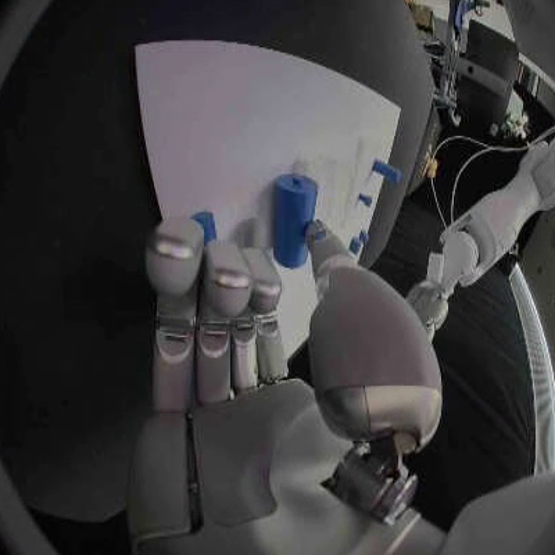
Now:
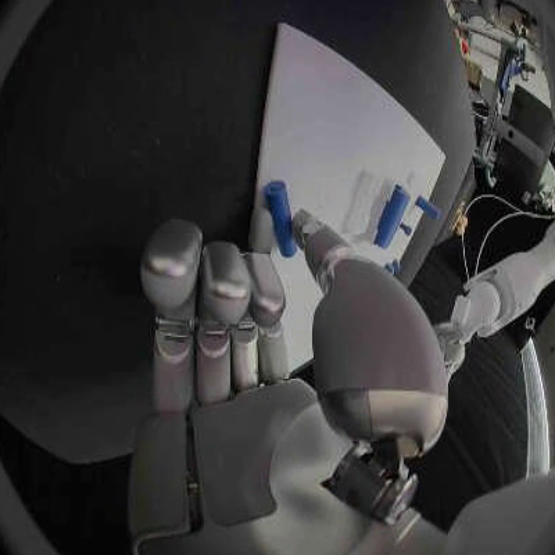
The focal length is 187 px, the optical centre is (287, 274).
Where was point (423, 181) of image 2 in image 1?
[378, 144]
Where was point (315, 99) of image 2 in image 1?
[211, 110]
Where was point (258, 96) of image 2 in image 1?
[140, 141]
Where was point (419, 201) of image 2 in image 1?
[377, 167]
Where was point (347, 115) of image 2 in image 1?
[260, 110]
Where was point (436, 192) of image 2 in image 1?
[394, 151]
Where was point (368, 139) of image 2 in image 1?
[296, 125]
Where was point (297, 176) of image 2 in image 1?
[213, 204]
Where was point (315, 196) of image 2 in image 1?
[242, 213]
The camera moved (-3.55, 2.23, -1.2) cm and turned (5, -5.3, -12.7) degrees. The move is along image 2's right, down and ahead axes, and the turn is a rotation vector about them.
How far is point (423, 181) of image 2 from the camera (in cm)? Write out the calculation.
Same point in image 1: (378, 144)
Lens distortion: too large to triangulate
Depth by eye ≈ 24.8 cm
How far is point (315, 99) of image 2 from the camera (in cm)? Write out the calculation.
Same point in image 1: (211, 110)
Lens distortion: too large to triangulate
Depth by eye ≈ 10.1 cm
